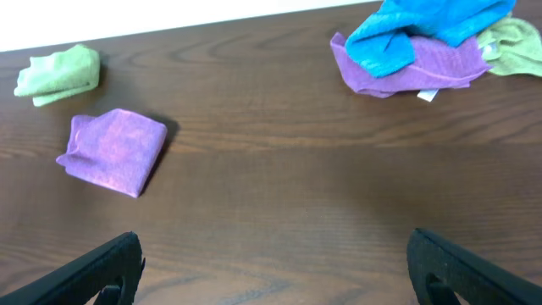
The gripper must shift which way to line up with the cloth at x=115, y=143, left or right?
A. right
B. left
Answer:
B.
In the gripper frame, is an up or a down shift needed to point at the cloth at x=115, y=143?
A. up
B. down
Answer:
B.
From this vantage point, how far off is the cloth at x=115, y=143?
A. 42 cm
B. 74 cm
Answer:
A.
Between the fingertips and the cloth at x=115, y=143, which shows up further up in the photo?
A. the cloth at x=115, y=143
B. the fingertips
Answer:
A.
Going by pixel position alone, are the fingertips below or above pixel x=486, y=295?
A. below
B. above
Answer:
B.
